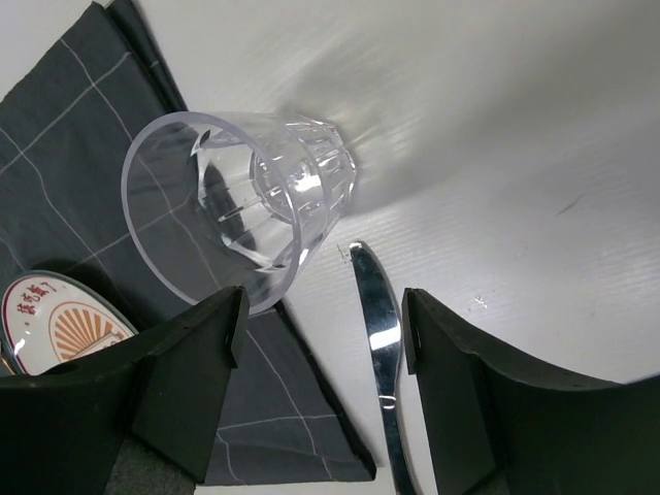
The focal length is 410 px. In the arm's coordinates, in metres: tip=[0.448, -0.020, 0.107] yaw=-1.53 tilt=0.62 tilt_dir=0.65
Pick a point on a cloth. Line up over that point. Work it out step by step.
Cloth: pixel (72, 118)
Where the gripper would land: (389, 224)
Error right in the picture ≈ -0.215 m
Error up in the picture ≈ 0.053 m
Picture right, in the arm's axes = (cos(yaw), sin(yaw)) = (cos(-1.53), sin(-1.53)) = (0.041, -0.999)
Picture up, in the arm's axes = (-sin(yaw), cos(yaw)) = (0.999, 0.041)
Move = error right · picture right + error up · picture up = -0.215 · (0.041, -0.999) + 0.053 · (0.999, 0.041) = (0.044, 0.217) m
Target = tip + move = (0.448, -0.020) + (0.044, 0.217) = (0.492, 0.197) m
Distance to move = √(0.044² + 0.217²) = 0.221 m
Lined up already (within 0.02 m)? 0.221 ≥ 0.02, so no
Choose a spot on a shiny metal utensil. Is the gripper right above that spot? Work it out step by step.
Shiny metal utensil: pixel (378, 306)
Where the gripper would land: (389, 224)
Error right in the picture ≈ -0.004 m
Error up in the picture ≈ -0.054 m
Picture right, in the arm's axes = (cos(yaw), sin(yaw)) = (cos(-1.53), sin(-1.53)) = (0.041, -0.999)
Picture up, in the arm's axes = (-sin(yaw), cos(yaw)) = (0.999, 0.041)
Move = error right · picture right + error up · picture up = -0.004 · (0.041, -0.999) + (-0.054) · (0.999, 0.041) = (-0.054, 0.002) m
Target = tip + move = (0.448, -0.020) + (-0.054, 0.002) = (0.394, -0.018) m
Distance to move = √((-0.054)² + 0.002²) = 0.054 m
Lined up (within 0.02 m)? 0.054 ≥ 0.02, so no
